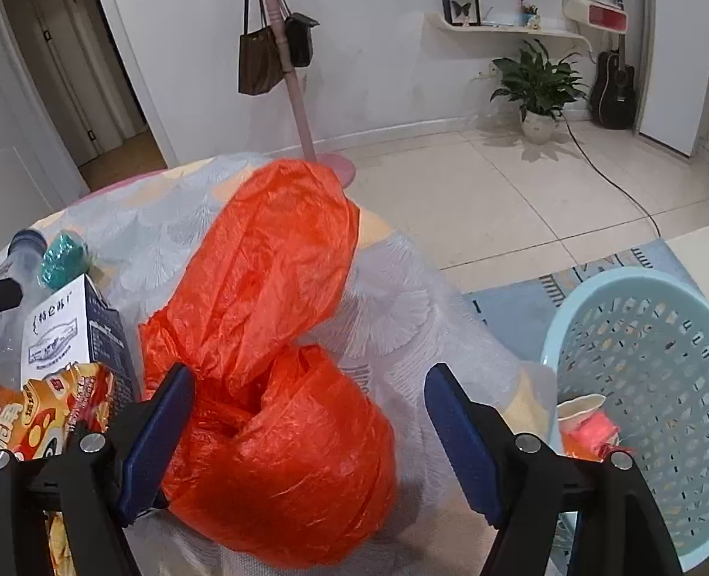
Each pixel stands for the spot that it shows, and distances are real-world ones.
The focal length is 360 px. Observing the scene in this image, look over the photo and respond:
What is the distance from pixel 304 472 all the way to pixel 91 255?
0.25 metres

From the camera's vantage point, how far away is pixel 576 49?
1.43 meters

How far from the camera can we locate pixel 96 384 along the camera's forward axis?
0.11 metres

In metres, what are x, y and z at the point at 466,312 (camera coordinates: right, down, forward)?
(0.052, 0.011, 0.161)

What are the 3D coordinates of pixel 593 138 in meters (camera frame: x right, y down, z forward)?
(1.433, -0.847, 1.644)

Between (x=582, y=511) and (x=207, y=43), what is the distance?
1.72 meters

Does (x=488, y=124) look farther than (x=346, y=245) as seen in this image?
Yes

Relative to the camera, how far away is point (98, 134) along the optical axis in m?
2.36

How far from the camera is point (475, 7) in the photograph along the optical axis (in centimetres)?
125.5

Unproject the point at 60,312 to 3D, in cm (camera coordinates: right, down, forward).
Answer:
(-15.1, 1.4, 14.2)

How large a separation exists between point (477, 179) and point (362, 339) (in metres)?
1.48

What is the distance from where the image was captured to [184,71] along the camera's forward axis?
1263 mm

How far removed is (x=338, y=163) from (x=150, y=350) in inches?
62.81

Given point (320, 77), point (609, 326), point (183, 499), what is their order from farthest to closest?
1. point (320, 77)
2. point (609, 326)
3. point (183, 499)

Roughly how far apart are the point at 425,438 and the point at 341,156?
1662mm

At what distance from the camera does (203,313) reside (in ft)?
0.37

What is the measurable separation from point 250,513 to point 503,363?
0.11 m

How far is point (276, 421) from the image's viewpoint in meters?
0.09

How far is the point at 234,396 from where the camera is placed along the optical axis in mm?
103

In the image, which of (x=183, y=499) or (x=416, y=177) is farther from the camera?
(x=416, y=177)

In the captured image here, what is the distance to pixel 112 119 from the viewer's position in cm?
234.8

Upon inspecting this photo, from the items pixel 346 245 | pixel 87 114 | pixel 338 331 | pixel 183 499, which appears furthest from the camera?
pixel 87 114

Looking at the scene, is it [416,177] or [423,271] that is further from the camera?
[416,177]
